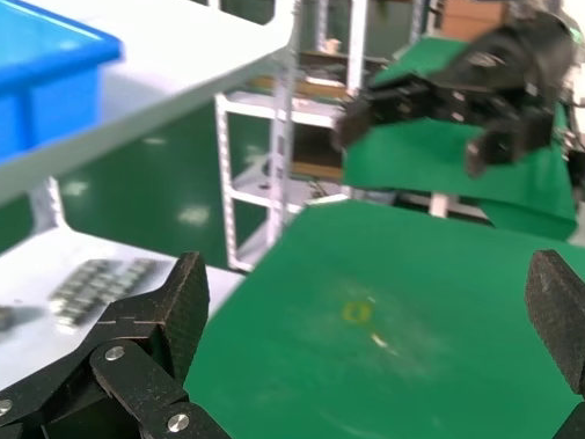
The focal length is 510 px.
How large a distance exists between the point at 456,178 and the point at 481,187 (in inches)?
2.74

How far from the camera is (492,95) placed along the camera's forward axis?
1.147 ft

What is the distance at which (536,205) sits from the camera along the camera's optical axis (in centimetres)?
128.7

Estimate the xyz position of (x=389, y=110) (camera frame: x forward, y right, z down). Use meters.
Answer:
(0.358, 0.070, -0.078)

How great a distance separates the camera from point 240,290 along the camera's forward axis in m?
0.635

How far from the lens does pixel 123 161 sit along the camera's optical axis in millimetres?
2916

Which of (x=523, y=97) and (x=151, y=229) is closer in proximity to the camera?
(x=523, y=97)

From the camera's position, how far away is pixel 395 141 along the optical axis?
4.543 feet

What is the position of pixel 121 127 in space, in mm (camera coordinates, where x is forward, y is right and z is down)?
(390, -128, -69)

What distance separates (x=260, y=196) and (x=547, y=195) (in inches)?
37.05

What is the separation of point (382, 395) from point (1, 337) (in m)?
0.540

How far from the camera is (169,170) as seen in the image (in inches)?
112.30

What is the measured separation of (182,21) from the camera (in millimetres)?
639

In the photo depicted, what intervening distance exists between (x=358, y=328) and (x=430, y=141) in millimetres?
901

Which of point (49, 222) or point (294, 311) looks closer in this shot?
point (294, 311)

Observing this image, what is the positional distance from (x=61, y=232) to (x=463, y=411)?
78.4 centimetres

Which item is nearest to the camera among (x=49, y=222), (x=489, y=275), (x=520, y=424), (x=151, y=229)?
(x=520, y=424)

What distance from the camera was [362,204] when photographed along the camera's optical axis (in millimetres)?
850

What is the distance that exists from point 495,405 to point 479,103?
314 millimetres

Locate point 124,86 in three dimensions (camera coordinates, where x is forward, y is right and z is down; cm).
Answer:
(45.6, -14.6, -11.7)

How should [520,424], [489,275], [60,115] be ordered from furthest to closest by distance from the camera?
[489,275], [520,424], [60,115]

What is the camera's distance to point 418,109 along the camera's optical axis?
0.366m

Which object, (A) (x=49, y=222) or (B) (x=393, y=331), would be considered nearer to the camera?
(B) (x=393, y=331)
